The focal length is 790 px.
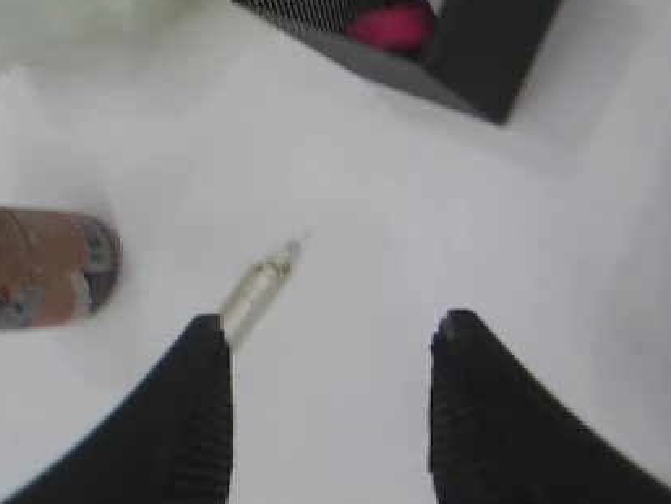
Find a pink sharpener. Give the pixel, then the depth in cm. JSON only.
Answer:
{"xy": [393, 25], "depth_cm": 29.2}

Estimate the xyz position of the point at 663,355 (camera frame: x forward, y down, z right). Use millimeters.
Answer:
(292, 37, 117)

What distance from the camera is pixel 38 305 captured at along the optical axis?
13.67 inches

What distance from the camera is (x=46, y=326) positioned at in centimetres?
36.7

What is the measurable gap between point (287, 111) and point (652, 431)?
0.196m

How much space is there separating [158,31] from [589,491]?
14.12 inches

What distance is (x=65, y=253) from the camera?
35.4 centimetres

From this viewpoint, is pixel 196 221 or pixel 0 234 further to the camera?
pixel 196 221

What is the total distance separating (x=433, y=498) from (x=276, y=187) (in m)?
0.144

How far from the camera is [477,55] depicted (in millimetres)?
253

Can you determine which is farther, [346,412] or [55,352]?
[55,352]

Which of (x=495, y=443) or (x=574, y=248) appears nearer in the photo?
(x=495, y=443)

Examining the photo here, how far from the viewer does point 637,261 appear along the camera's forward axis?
29.5 centimetres

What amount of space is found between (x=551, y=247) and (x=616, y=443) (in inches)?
2.89

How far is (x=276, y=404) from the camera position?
0.353m

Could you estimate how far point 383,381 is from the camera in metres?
0.334

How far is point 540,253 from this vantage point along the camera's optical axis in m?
0.309

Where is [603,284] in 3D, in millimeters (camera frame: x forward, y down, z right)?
(300, 12, 100)
